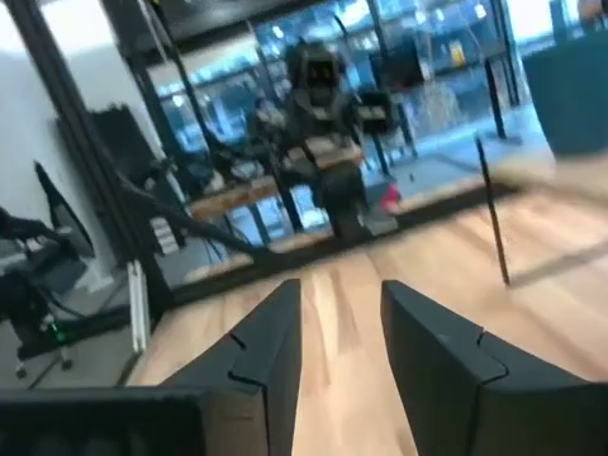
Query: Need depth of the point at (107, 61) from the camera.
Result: I'd estimate 3.69 m.
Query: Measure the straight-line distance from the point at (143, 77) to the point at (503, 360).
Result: I get 3.74 m.
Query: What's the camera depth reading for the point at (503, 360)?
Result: 0.07 m or so.
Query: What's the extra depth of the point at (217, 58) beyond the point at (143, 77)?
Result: Looks like 1.03 m.
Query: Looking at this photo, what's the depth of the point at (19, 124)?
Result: Its depth is about 3.69 m.
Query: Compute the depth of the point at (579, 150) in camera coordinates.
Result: I'd say 0.35 m.
